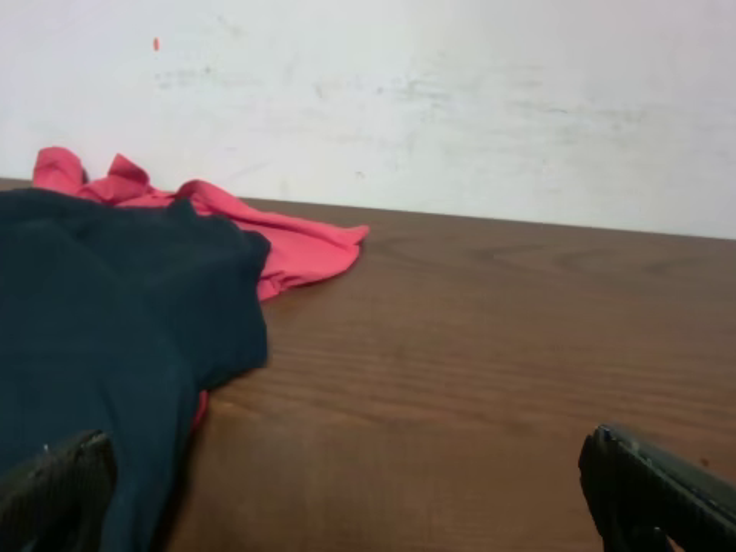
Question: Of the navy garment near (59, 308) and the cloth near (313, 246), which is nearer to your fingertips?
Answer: the navy garment

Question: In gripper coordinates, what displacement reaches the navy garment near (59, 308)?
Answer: left 17.0 cm; down 7.2 cm; forward 18.0 cm

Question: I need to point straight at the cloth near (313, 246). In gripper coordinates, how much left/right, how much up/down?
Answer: left 3.8 cm; down 12.2 cm

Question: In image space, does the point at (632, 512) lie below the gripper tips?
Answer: yes

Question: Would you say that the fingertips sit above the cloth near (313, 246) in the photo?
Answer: no

